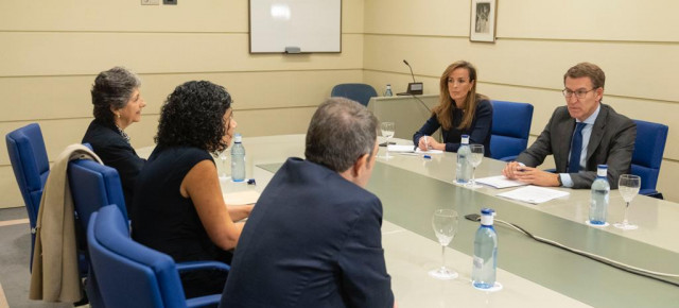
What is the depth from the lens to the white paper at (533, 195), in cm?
300.3
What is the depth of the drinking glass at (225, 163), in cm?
364.5
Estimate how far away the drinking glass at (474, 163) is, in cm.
320.7
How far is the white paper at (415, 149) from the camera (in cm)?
410.2
